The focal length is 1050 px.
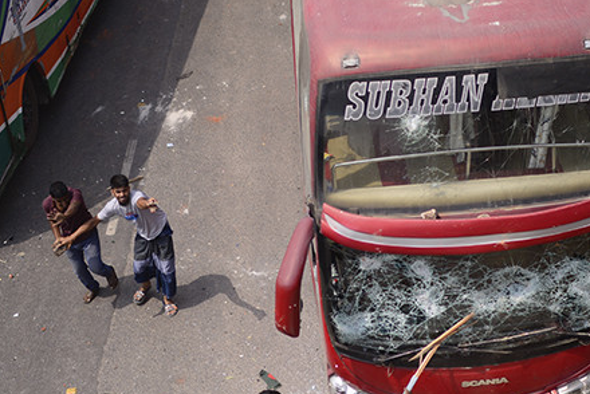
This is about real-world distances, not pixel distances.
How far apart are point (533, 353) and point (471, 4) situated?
8.21 feet

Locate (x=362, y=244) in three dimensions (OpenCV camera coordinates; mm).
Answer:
(462, 324, 7144)

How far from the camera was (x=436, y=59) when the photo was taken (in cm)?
698

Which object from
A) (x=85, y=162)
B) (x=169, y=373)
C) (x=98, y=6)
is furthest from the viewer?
(x=98, y=6)

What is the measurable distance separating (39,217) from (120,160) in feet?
3.66

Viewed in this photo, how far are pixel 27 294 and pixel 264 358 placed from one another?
2.58 meters

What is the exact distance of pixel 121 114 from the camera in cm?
1257

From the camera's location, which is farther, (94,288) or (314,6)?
(94,288)

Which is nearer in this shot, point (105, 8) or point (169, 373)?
point (169, 373)

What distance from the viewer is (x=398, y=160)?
7.17 m

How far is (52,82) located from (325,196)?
6.05 metres

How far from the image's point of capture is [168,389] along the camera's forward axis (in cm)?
907

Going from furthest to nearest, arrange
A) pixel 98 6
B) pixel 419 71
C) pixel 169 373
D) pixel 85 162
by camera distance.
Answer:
pixel 98 6
pixel 85 162
pixel 169 373
pixel 419 71

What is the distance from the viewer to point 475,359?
7491 mm

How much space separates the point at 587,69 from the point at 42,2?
7125 millimetres

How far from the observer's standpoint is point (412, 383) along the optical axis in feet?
23.2

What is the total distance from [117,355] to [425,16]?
4.29 m

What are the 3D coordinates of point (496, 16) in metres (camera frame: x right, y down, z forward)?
(1.37, -1.22, 7.14)

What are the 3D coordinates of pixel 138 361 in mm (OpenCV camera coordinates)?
(-1384, 1463, 9407)

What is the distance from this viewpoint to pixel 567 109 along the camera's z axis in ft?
23.2

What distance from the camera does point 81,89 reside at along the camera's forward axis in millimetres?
13116

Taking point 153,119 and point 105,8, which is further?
point 105,8

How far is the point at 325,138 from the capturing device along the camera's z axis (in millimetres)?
7246
